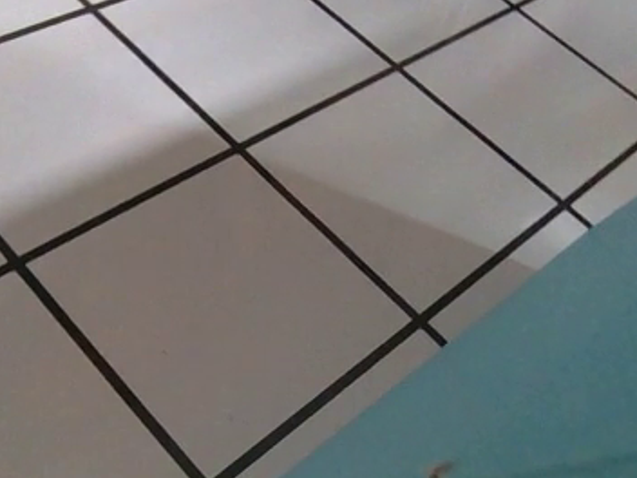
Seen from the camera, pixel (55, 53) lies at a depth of 30.0cm.
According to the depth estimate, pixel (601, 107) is 36.9cm from the camera.
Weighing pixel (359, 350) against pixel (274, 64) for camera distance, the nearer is pixel (359, 350).
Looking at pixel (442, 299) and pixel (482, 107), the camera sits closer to pixel (442, 299).
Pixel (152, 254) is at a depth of 24.9cm.
